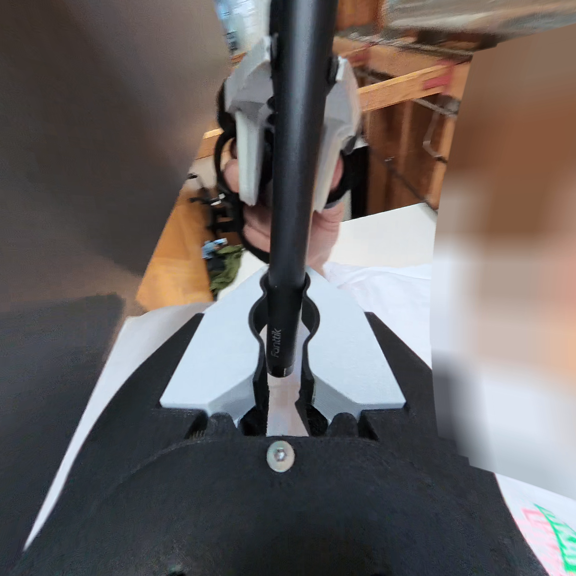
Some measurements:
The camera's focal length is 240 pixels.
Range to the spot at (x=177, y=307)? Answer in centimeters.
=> 36.3 centimeters
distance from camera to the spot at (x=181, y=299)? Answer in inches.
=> 87.3 inches
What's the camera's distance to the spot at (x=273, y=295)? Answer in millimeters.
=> 114 millimeters
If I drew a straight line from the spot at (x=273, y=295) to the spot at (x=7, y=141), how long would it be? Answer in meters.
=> 0.098 meters
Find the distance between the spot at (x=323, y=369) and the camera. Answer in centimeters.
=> 7.2 centimeters
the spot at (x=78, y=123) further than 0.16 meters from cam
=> no
